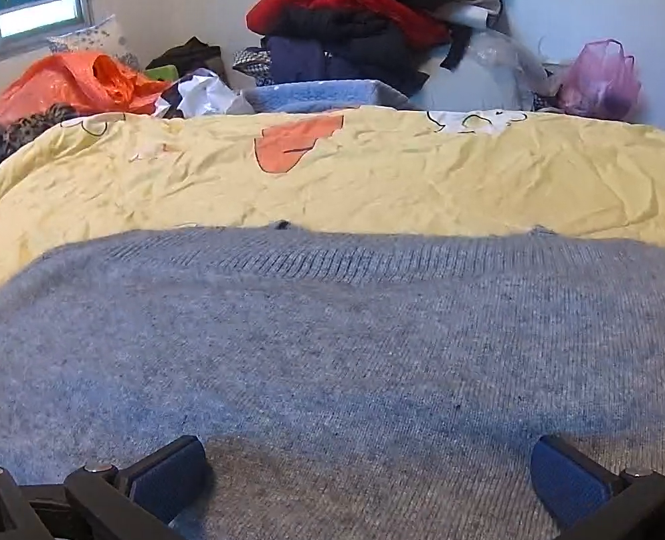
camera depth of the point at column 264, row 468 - 5.6 inches
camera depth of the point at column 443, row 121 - 19.4 inches
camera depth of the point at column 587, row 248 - 8.9 inches
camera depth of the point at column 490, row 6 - 65.8 inches
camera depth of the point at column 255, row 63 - 62.7 inches
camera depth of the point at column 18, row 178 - 23.0 inches
